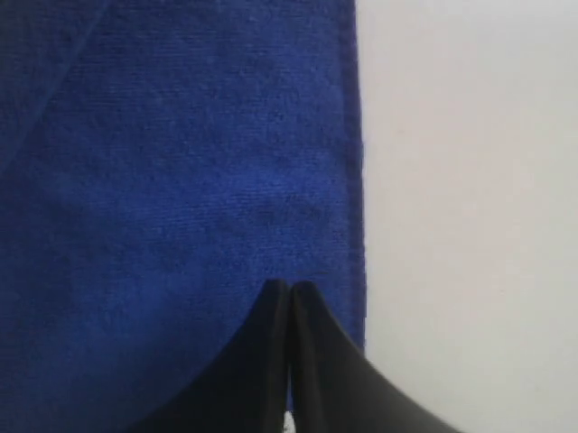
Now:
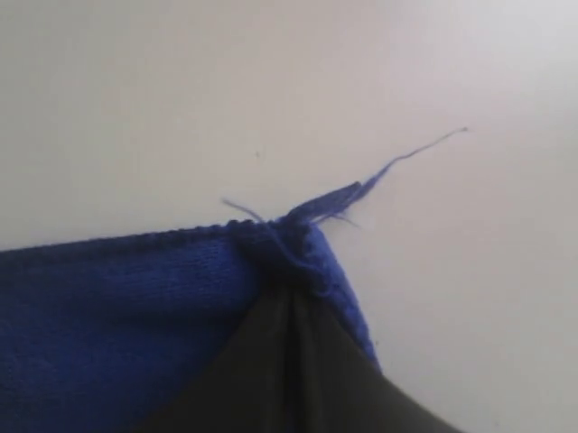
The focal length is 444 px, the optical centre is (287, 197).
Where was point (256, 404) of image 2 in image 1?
on the gripper
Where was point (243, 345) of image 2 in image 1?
on the gripper
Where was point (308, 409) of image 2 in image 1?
on the gripper
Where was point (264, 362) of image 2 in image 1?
on the gripper
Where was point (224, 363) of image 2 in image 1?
on the gripper
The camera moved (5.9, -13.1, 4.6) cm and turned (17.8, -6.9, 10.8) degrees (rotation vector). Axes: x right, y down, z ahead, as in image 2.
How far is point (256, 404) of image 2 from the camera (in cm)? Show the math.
In image 1: it moves with the camera, so can't triangulate
Estimated depth ≈ 6.5 cm
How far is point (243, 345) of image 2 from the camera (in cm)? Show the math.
In image 1: it moves with the camera, so can't triangulate
Estimated depth ≈ 8.3 cm
